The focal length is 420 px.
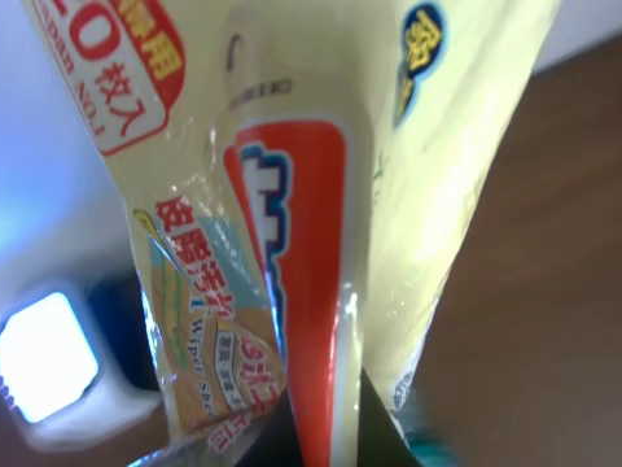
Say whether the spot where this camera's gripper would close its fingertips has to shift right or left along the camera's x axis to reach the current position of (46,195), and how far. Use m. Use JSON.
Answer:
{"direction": "left", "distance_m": 0.194}

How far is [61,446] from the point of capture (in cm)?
41.0

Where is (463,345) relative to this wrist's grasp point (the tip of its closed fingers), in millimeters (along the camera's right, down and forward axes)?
(110, 49, 215)

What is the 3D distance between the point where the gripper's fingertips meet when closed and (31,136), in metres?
0.260

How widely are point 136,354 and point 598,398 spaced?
0.373m

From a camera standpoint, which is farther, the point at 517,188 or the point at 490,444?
the point at 517,188

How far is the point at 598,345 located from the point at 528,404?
0.063m

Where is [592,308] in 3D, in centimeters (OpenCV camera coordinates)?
(19.9, 5.3, 28.6)

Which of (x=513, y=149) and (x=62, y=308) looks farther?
(x=62, y=308)

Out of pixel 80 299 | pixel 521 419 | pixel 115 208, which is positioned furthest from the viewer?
pixel 80 299

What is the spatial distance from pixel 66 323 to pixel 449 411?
30.9 centimetres

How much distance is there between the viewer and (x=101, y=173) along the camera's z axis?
0.306 meters

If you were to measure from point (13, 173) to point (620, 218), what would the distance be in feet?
1.381

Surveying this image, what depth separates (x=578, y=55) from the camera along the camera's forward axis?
0.330 m

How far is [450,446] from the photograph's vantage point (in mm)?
297

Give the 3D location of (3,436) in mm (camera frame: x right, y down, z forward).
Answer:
(-312, 206, 438)

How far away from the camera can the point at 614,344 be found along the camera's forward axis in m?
0.277

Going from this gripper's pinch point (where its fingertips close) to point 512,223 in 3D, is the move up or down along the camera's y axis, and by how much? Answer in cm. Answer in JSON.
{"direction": "up", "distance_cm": 4.2}

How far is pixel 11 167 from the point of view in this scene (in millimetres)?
278

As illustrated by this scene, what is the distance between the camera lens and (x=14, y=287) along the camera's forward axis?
1.320 ft

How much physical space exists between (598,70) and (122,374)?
0.462m

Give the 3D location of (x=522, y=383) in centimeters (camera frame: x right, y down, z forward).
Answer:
(15.1, 10.6, 29.0)

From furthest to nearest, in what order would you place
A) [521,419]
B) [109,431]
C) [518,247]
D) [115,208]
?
[109,431] > [115,208] > [518,247] > [521,419]

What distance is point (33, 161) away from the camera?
0.279 m

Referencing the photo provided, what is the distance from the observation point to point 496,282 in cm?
31.2

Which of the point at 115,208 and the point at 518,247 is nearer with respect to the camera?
the point at 518,247

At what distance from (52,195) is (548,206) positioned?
0.368 metres
